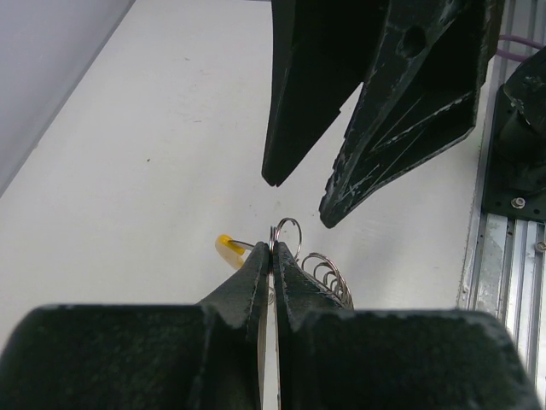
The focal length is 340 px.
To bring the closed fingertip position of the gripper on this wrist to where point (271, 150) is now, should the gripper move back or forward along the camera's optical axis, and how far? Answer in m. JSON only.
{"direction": "forward", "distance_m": 0.019}

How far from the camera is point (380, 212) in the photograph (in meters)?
0.43

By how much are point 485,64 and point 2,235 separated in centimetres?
65.7

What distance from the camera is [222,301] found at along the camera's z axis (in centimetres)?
8.1

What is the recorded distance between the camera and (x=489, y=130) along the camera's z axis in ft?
1.45

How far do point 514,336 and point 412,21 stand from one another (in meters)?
0.37

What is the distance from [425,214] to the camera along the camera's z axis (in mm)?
414

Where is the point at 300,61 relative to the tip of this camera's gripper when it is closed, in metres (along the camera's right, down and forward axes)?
(0.012, -0.085, 0.001)

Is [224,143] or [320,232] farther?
[224,143]

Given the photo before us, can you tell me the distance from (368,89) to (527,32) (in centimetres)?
55.9

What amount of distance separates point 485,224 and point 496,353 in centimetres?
43.5

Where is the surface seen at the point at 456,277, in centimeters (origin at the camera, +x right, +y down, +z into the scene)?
(20.9, 7.8, 37.8)

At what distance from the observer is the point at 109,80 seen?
2.052 ft

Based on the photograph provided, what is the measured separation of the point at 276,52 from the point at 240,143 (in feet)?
1.19

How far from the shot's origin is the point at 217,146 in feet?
1.69

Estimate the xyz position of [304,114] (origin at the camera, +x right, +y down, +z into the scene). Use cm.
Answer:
(1.6, -4.7, 17.0)

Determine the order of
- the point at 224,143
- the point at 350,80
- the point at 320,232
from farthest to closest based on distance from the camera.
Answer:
the point at 224,143 → the point at 320,232 → the point at 350,80

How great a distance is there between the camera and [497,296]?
364mm

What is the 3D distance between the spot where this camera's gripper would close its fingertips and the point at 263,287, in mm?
54

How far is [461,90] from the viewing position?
0.13 meters

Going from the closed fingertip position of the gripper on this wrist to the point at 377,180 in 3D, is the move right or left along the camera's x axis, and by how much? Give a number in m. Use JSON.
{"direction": "right", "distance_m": 0.047}

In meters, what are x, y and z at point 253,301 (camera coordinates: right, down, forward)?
(-0.005, 0.023, 0.082)

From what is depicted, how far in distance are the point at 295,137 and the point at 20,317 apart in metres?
0.50

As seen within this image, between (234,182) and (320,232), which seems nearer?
(320,232)

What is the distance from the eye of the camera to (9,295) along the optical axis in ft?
1.57

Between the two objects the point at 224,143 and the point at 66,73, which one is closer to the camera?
the point at 224,143

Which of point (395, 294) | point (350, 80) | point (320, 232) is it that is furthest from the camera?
point (320, 232)
